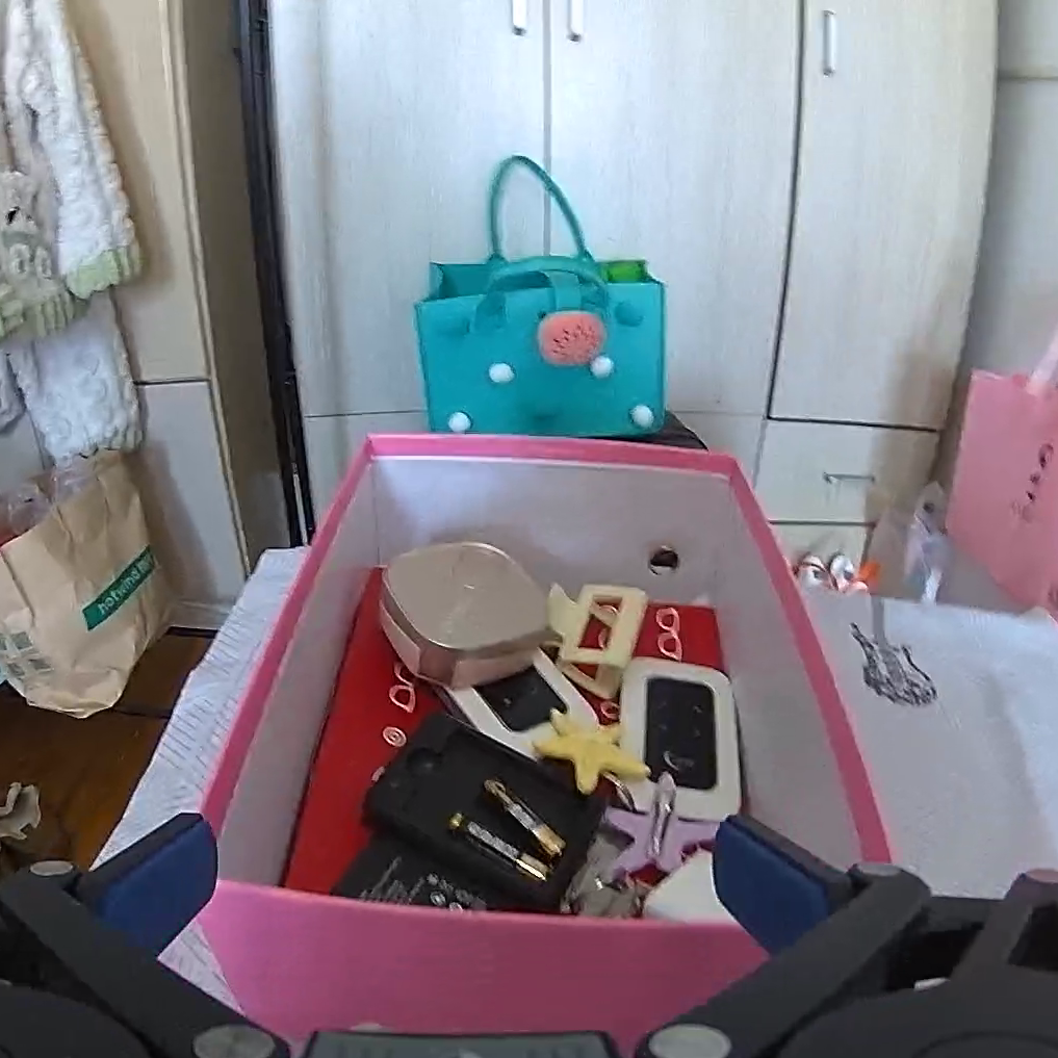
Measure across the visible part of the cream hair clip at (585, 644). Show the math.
Actual size ≈ 5.4 cm
Edge pixels: (574, 680), (604, 585)
Apparent size = √((604 − 574)² + (680 − 585)²) = 100 px
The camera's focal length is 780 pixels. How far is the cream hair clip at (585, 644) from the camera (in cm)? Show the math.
Distance from the camera = focal length × actual size ÷ apparent size = 780 × 5.4 ÷ 100 = 42.1 cm
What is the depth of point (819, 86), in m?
0.79
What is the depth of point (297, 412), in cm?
113.9
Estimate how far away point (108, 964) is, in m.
0.07
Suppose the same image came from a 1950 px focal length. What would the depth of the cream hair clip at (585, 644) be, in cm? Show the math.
Distance from the camera = focal length × actual size ÷ apparent size = 1950 × 5.4 ÷ 100 = 105.3 cm
